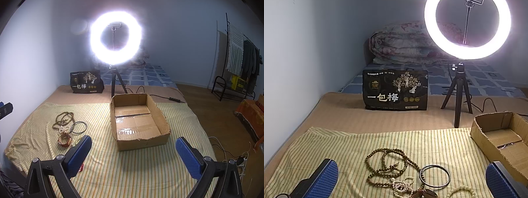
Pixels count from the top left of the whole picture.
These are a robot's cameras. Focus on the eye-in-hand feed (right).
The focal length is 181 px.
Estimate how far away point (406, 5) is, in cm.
154.9
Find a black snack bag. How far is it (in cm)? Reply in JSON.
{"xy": [396, 90], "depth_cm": 64.6}
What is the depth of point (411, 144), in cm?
49.6
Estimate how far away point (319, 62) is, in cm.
68.3
